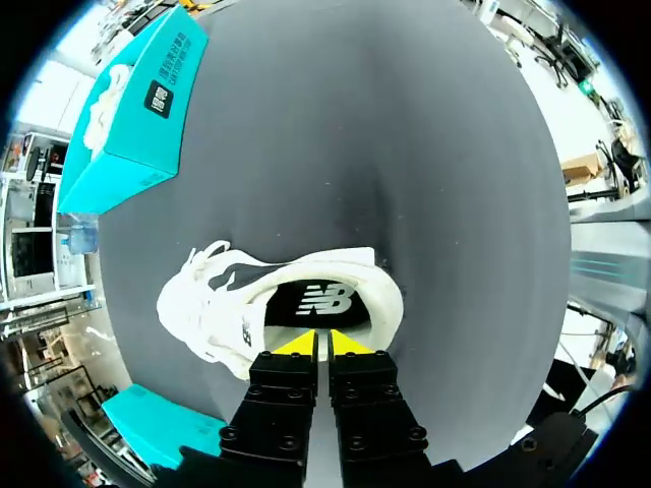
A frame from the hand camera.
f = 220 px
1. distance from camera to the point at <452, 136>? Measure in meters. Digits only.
0.21
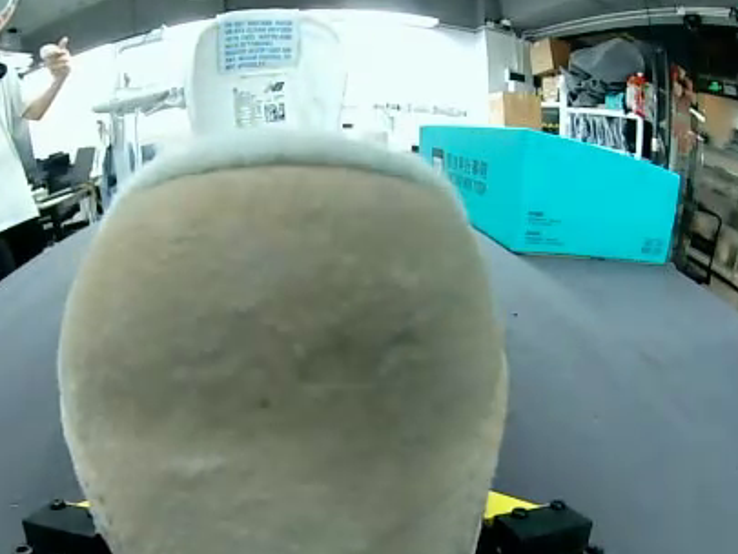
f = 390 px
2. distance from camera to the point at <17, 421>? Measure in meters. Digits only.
0.13
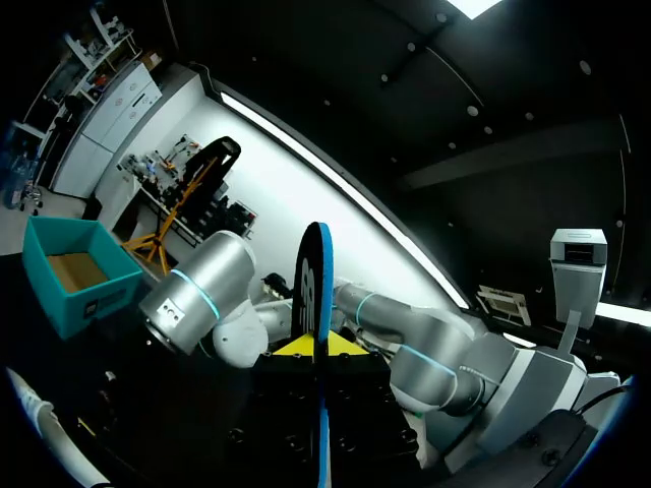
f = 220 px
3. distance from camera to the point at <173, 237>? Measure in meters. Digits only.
2.59
